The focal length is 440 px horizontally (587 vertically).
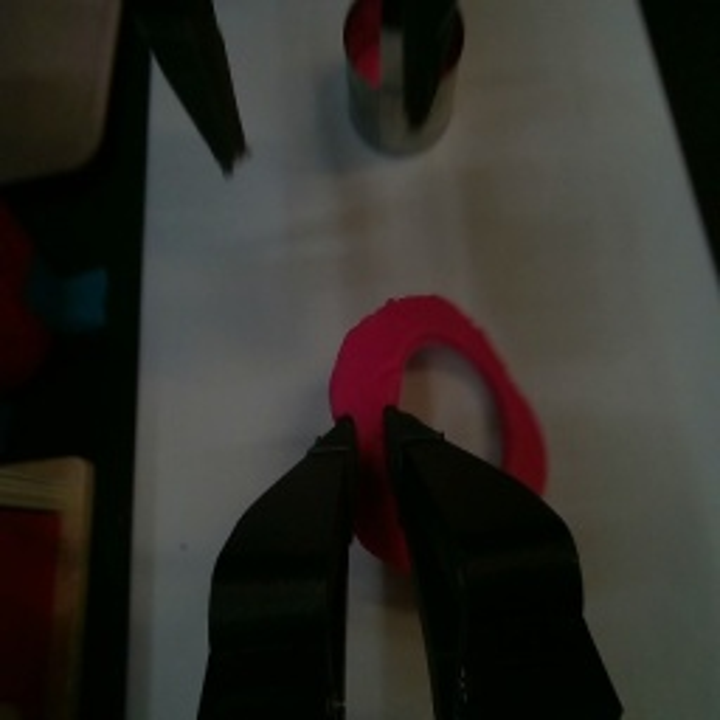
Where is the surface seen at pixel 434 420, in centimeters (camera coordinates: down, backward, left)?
(1.9, -20.2, -3.3)

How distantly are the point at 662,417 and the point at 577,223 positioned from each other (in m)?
0.08

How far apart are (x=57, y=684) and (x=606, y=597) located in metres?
0.23

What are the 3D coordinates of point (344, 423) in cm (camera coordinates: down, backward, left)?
(1.3, -13.3, 0.6)

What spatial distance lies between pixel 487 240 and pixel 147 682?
21.6 cm

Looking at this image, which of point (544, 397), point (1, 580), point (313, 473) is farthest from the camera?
point (544, 397)

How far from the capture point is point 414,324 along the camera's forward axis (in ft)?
0.55

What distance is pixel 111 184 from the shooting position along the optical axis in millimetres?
236

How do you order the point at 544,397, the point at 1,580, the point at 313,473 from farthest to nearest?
the point at 544,397 → the point at 1,580 → the point at 313,473

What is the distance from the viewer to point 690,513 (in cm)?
19.0

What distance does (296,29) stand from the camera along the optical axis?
0.26 meters

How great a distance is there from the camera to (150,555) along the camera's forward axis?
193 mm

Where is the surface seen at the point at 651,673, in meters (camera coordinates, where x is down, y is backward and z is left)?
(0.094, -0.176, -0.117)

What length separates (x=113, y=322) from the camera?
218 millimetres

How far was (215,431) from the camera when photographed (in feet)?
0.67

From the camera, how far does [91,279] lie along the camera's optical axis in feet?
0.73

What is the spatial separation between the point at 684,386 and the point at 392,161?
0.16 meters

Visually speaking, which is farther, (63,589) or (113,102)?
(113,102)

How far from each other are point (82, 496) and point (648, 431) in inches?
10.06

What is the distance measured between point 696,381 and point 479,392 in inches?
4.00

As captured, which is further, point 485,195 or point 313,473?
point 485,195

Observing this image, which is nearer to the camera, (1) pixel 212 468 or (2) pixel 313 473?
(2) pixel 313 473

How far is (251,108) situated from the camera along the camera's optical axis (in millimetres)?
244
